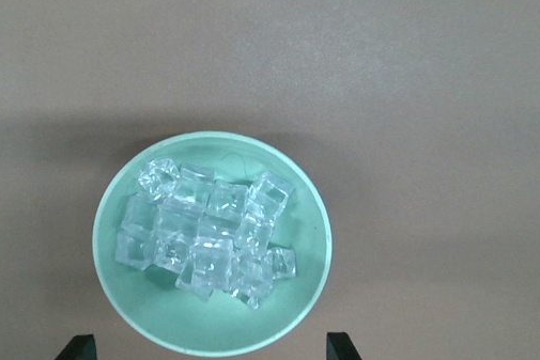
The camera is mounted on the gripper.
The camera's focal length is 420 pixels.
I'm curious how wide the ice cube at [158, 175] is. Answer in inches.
1.0 in.
